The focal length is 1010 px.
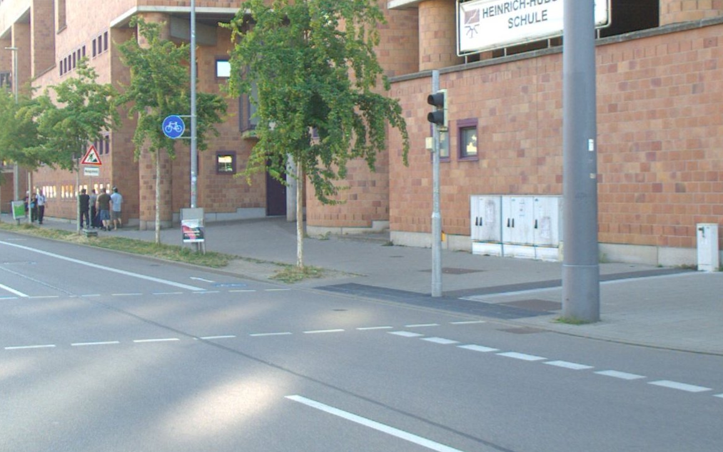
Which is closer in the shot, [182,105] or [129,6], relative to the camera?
[182,105]

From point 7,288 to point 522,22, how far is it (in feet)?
42.1

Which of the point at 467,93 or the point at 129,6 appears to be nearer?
the point at 467,93

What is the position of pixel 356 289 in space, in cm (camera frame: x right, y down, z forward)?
(-10, 115, 1924)

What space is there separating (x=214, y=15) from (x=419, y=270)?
2177 centimetres

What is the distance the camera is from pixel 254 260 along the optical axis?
2760 cm

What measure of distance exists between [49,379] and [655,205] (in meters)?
14.1

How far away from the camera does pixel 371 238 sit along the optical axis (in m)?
31.4

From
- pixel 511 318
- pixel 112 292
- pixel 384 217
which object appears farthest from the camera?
pixel 384 217

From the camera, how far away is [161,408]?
799 cm

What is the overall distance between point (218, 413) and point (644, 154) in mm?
14673

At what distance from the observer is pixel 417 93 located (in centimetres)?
2754

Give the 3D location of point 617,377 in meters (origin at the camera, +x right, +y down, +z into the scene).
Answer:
(2.34, 1.32, 9.34)

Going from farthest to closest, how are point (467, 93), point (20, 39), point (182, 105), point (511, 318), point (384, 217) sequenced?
point (20, 39) → point (384, 217) → point (182, 105) → point (467, 93) → point (511, 318)

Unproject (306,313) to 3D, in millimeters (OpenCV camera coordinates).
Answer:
(-841, 1273, 15491)

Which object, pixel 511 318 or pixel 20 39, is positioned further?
pixel 20 39

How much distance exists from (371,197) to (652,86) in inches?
492

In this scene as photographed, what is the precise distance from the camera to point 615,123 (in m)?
21.2

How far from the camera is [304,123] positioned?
65.7 ft

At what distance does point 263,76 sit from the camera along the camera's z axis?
19.9 m

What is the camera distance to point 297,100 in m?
19.5

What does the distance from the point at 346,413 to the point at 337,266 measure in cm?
1678

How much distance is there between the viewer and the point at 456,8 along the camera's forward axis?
1057 inches
